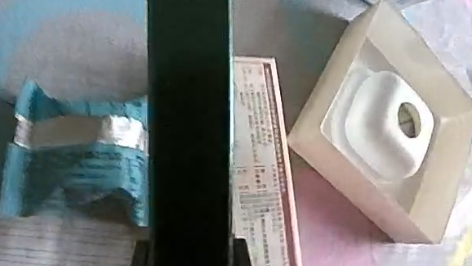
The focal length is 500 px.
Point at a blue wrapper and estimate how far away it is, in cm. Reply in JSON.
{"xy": [73, 151], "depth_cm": 17.7}
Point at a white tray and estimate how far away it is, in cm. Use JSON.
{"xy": [441, 206], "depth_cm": 25.5}
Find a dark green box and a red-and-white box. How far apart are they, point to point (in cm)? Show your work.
Dark green box: pixel (188, 101), depth: about 9.9 cm
Red-and-white box: pixel (264, 184), depth: about 20.2 cm
Gap across the image: about 4.2 cm
Depth gap = 20.2 - 9.9 = 10.3 cm
Total distance = sqrt(gap across the image^2 + depth gap^2) = sqrt(4.2^2 + 10.3^2) = 11.1 cm
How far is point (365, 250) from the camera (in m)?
0.249
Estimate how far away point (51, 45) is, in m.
0.201
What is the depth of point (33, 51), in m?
0.197
